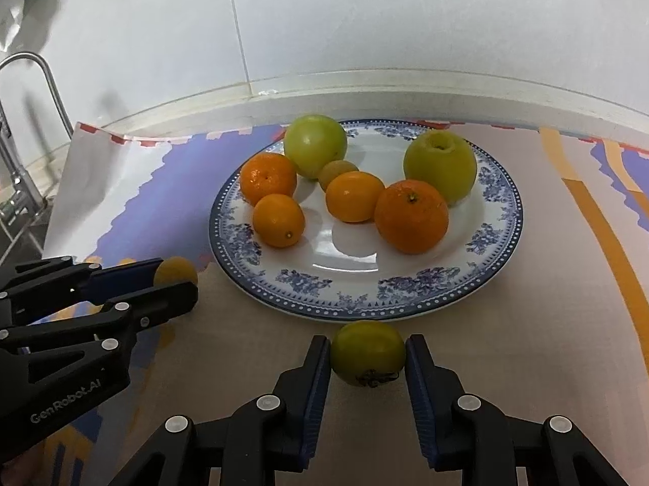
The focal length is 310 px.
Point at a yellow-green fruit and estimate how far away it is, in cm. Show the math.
Location: (367, 355)
Opposite edges: (368, 320), (368, 386)
Size in the image = 386 - 320 = 66 px
Real size ≈ 2.6 cm
Depth = focal length · real size / size in the image = 310 · 2.6 / 66 = 12.2 cm
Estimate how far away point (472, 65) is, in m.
0.253
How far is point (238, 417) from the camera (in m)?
0.070
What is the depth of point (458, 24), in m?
0.223
